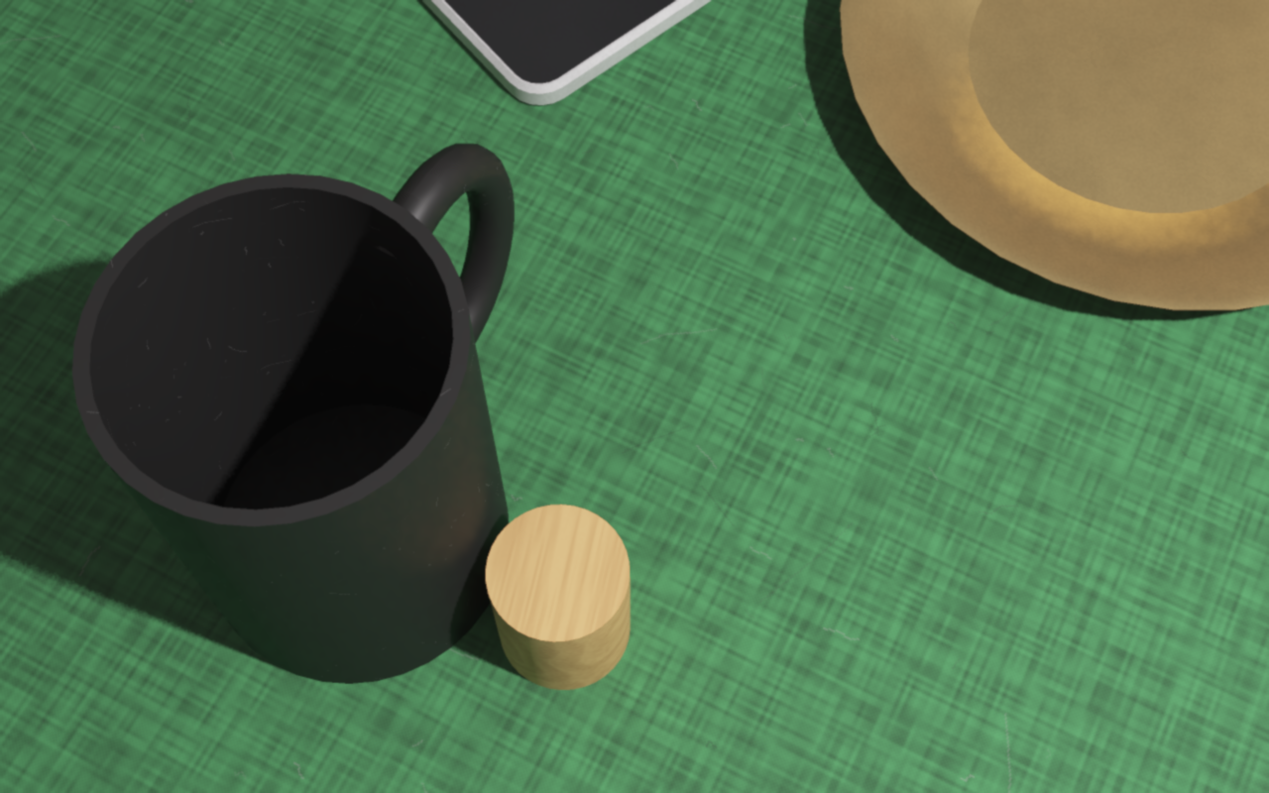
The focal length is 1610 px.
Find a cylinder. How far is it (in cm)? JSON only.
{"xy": [560, 596], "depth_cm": 32.9}
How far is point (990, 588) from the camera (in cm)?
36.9
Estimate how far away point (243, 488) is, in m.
0.375
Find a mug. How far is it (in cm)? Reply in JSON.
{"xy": [305, 399], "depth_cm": 37.5}
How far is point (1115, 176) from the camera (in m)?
0.412
